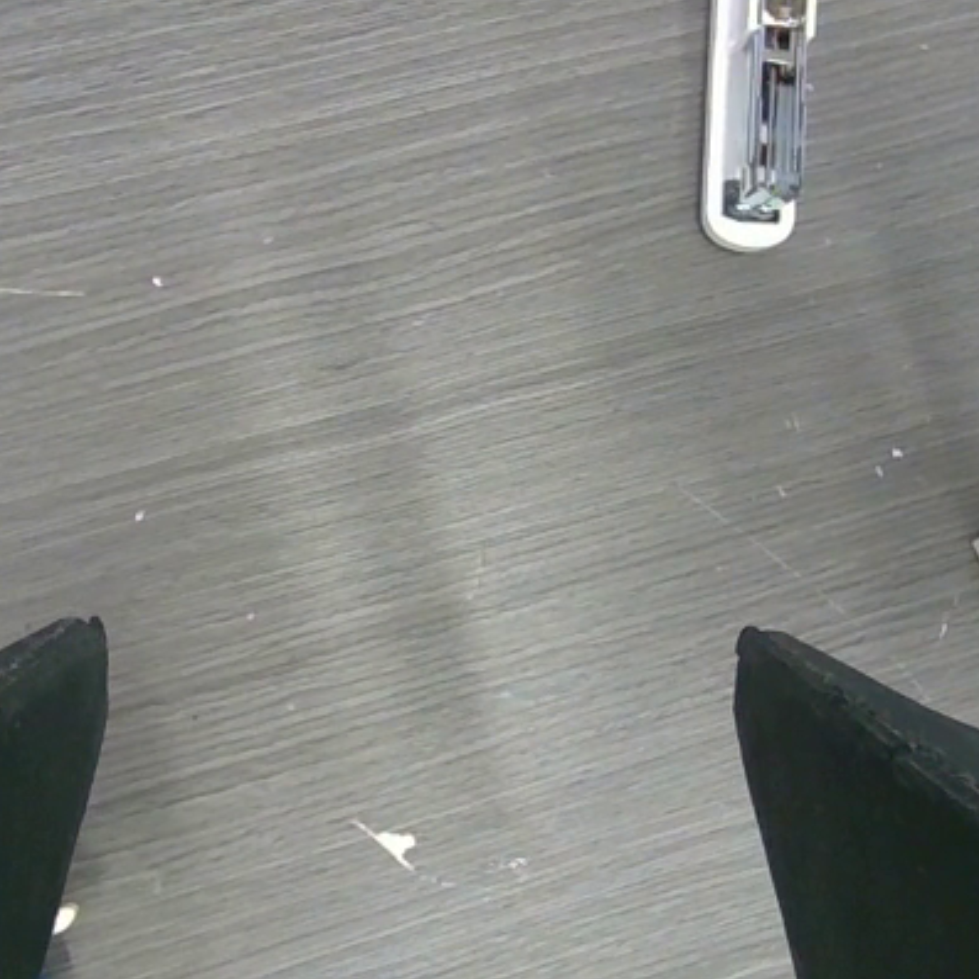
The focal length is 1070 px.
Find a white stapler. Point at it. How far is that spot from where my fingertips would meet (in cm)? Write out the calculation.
Where the fingertips would meet: at (418, 645), depth ≈ 14.9 cm
White stapler: at (738, 166), depth ≈ 33.9 cm
Forward = object depth - fingertip depth = 33.9 - 14.9 = 19.0 cm
Right of the fingertips ≈ 9.9 cm
Down from the fingertips ≈ -13.0 cm
Straight-line distance = √(forward² + right² + down²) = √(19.0² + 9.9² + (-13.0)²) = 25.1 cm
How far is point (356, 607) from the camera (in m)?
0.33
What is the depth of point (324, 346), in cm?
33.4
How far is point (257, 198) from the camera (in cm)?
33.4
